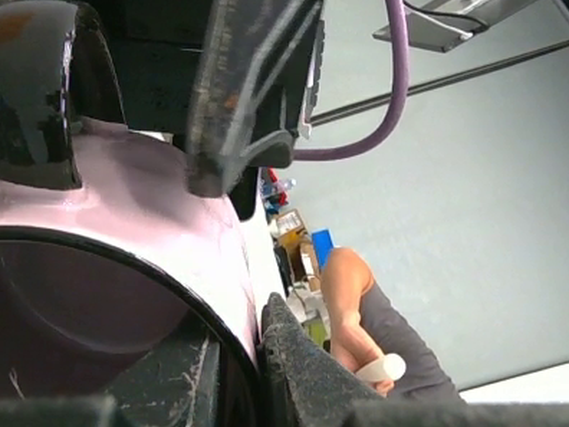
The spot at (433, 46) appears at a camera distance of 28.6 inches.
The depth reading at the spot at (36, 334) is 6.0 inches.
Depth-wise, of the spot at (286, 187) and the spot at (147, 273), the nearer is the spot at (147, 273).
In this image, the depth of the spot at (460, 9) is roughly 32.8 inches.
